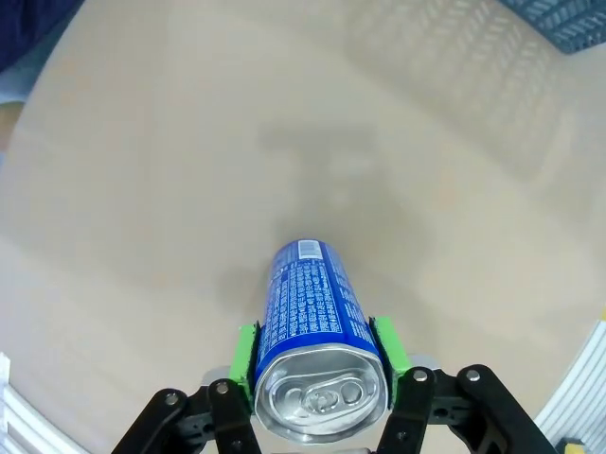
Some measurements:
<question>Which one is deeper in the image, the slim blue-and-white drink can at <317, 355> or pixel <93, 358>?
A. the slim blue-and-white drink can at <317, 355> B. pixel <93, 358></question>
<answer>B</answer>
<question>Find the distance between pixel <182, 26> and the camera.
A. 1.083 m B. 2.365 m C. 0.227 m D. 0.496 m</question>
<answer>C</answer>
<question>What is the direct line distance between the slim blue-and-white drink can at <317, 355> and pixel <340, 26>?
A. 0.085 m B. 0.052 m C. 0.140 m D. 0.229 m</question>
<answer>D</answer>
